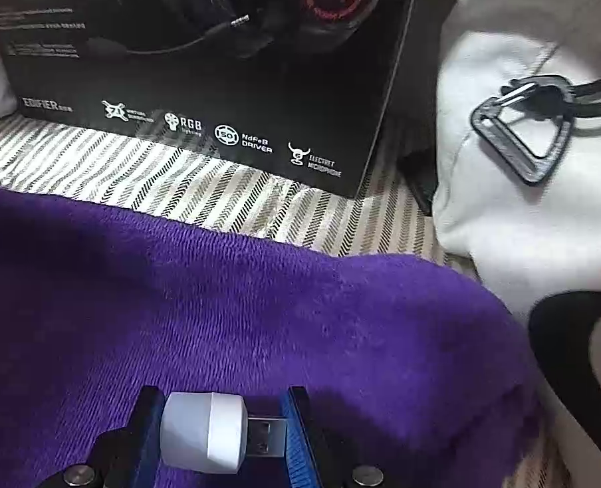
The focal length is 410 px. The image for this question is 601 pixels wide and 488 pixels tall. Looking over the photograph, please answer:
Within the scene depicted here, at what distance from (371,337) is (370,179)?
10.4 centimetres

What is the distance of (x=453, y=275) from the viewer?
0.127 m

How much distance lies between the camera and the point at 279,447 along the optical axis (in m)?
0.103

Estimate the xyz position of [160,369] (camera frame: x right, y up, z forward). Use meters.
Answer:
(-0.046, -0.041, 0.125)

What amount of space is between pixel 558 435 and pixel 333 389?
0.300 feet

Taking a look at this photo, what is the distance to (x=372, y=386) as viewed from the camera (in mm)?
125

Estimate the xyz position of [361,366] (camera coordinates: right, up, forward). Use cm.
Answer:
(2.1, -3.8, 12.6)

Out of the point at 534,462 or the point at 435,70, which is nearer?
the point at 534,462

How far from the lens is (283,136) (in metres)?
0.177

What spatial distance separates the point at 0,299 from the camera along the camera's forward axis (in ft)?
0.427

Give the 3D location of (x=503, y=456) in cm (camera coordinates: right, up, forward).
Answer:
(6.1, -5.7, 9.5)

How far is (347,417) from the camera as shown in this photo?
0.401 feet

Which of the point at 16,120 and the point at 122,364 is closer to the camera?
the point at 122,364

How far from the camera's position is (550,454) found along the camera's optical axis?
0.130 meters

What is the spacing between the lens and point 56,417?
0.110 meters

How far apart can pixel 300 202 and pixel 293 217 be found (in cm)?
1.0

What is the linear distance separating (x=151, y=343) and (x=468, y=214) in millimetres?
128

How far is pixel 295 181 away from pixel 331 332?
9.3 cm

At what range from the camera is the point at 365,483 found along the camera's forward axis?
2.80 inches

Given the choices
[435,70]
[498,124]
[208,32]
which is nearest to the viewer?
[498,124]

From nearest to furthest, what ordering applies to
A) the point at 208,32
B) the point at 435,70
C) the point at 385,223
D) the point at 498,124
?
the point at 498,124 < the point at 208,32 < the point at 435,70 < the point at 385,223

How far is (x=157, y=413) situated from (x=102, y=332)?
0.051 m

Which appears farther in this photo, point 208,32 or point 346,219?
point 346,219
